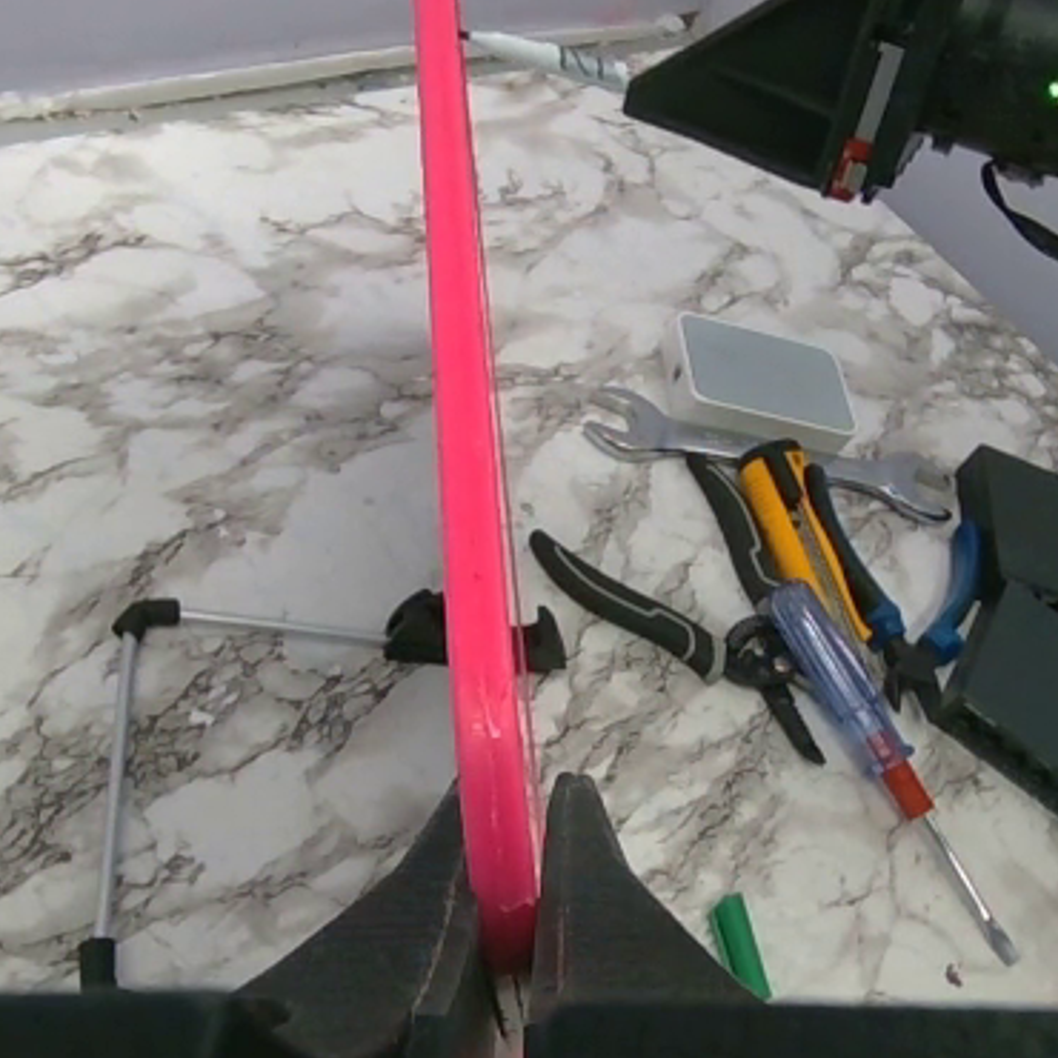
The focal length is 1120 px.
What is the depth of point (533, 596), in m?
0.493
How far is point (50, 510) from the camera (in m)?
0.428
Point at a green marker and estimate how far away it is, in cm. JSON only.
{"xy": [730, 919], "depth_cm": 43.3}
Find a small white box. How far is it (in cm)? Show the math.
Pixel: (744, 381)
Opposite edges: (666, 363), (850, 404)
Size in pixels = √((850 - 666)² + (404 - 363)²) = 189 px
True size ≈ 10.7 cm
Depth = focal length · true size / size in pixels = 1120 · 10.7 / 189 = 63.4 cm
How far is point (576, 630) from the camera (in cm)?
49.2
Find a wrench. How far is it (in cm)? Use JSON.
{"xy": [907, 481], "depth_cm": 63.3}
